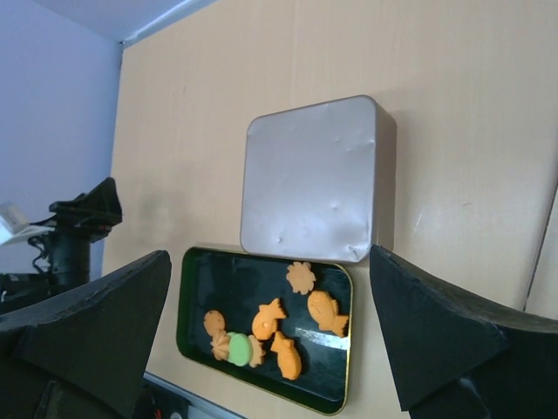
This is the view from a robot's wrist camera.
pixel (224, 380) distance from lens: 0.535 m.
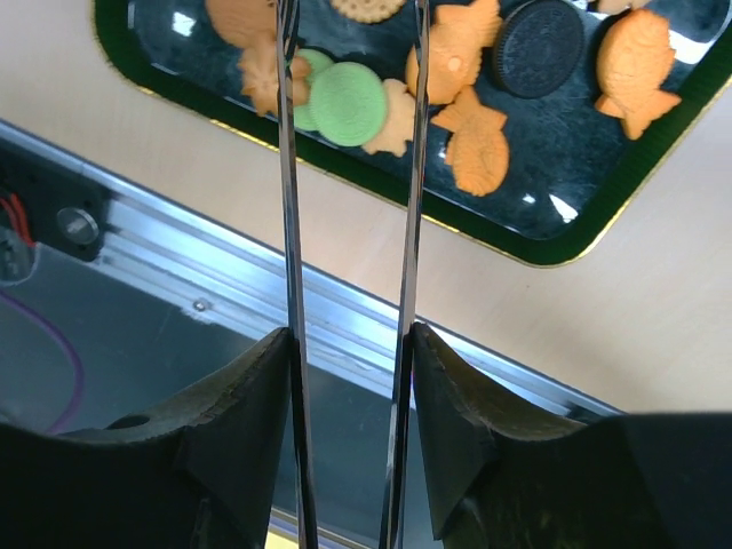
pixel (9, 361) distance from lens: 0.440 m.
